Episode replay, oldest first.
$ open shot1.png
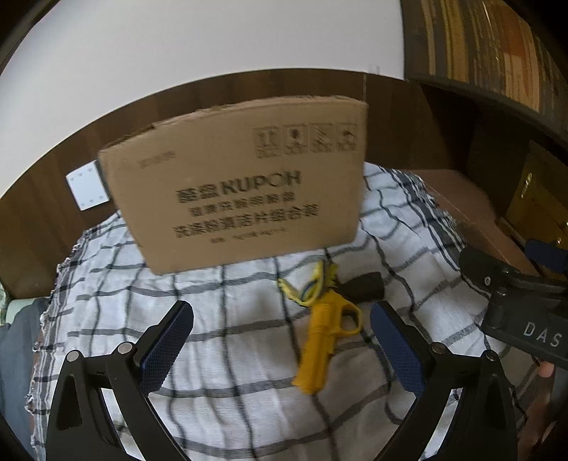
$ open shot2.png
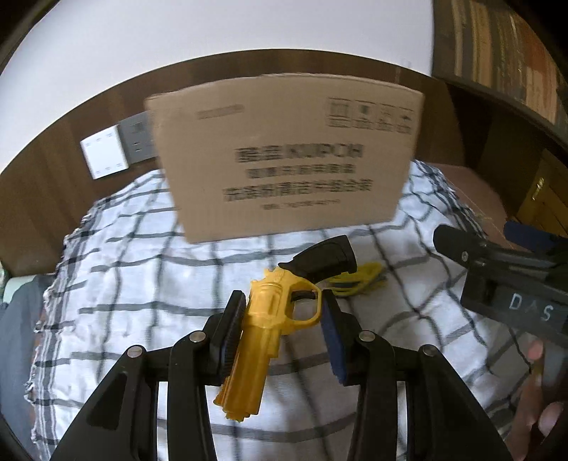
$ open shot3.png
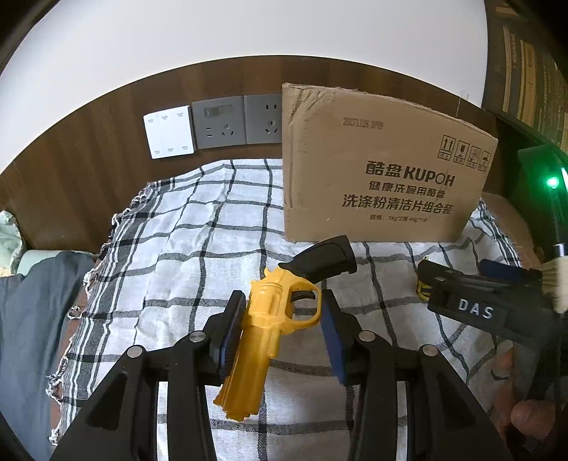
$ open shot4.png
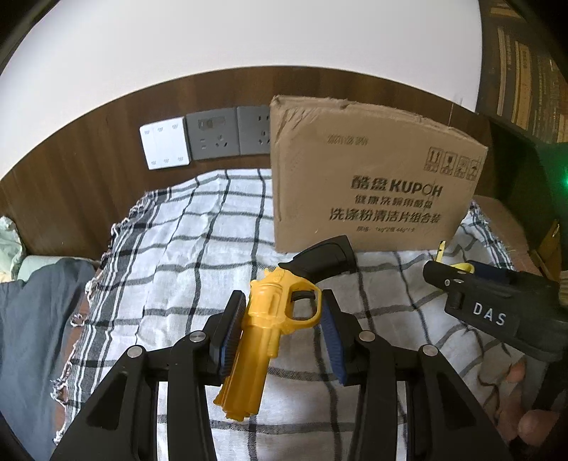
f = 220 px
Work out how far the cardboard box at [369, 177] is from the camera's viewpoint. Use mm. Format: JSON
{"result_mm": 172}
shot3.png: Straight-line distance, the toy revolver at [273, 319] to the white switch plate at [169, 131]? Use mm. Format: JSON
{"result_mm": 345}
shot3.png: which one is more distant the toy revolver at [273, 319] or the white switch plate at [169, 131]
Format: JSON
{"result": "white switch plate"}
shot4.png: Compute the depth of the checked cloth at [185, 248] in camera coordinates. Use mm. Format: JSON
{"result_mm": 232}
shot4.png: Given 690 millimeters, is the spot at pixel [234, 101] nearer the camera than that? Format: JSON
{"result": true}
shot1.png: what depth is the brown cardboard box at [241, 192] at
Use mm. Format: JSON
{"result_mm": 173}
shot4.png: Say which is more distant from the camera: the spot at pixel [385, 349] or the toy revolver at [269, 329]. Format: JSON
{"result": "toy revolver at [269, 329]"}
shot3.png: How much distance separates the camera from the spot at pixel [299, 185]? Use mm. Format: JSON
{"result_mm": 179}
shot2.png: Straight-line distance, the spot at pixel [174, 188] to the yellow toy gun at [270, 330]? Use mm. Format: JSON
{"result_mm": 141}
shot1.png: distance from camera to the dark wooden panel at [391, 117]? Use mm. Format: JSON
{"result_mm": 343}
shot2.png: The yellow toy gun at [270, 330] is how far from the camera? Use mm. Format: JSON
{"result_mm": 97}
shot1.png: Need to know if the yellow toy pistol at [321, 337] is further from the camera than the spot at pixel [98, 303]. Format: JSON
{"result": false}
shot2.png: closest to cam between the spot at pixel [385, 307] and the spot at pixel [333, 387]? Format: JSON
{"result": "spot at pixel [333, 387]"}
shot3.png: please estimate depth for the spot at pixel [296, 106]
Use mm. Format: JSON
{"result_mm": 135}
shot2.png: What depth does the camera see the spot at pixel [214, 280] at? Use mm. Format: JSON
{"result_mm": 184}
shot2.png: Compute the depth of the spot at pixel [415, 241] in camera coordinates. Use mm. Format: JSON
{"result_mm": 205}
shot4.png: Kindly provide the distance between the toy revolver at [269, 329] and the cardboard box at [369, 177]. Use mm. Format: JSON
{"result_mm": 147}
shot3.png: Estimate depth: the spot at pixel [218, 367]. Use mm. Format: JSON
{"result_mm": 66}
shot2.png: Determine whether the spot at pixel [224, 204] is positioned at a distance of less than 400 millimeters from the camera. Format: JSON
{"result": true}
